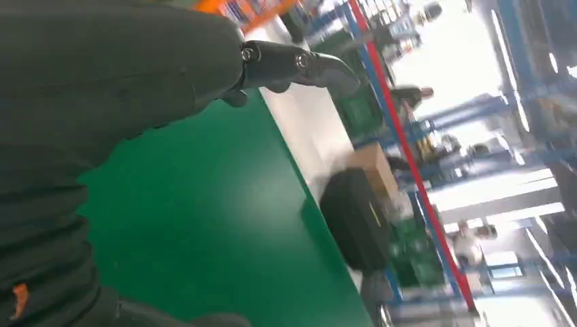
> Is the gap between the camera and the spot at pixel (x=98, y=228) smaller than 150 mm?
No
